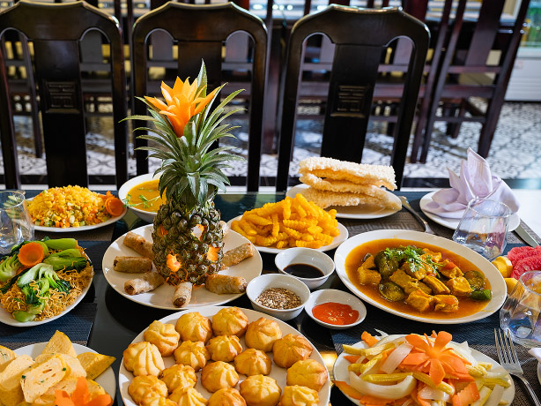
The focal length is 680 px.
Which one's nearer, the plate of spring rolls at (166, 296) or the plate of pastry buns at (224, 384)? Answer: The plate of pastry buns is closest.
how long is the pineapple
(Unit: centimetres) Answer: 32.3 centimetres, roughly.
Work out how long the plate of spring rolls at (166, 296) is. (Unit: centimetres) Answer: Estimated 25.5 centimetres.
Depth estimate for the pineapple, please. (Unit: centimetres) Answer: 99.0 centimetres or so.
